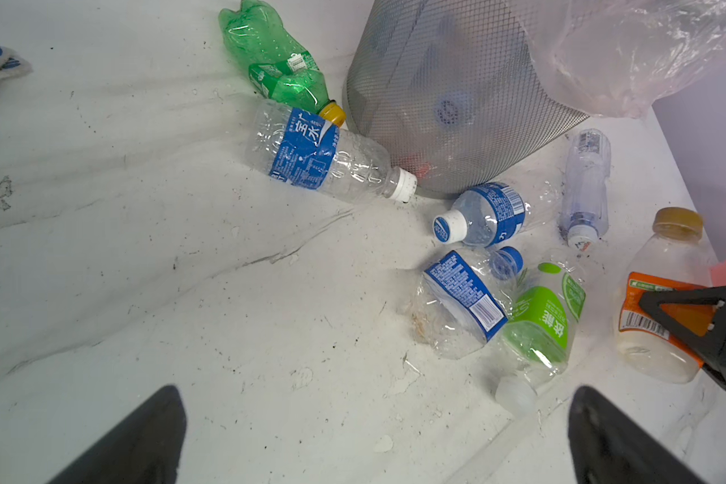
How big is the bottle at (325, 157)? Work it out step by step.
True span ≈ 16.0 cm
Opposite edges: (252, 131), (415, 189)
Span in pixels = √((415 - 252)² + (189 - 131)²) = 173 px
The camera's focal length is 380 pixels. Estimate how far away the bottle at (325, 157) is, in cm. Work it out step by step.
Distance from the camera = focal length · true span / span in pixels = 380 · 16.0 / 173 = 35.1 cm
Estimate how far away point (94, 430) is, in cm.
25.0
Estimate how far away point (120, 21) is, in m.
0.377
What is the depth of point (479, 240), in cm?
39.4
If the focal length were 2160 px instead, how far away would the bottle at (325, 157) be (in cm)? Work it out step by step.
Distance from the camera = focal length · true span / span in pixels = 2160 · 16.0 / 173 = 199.8 cm
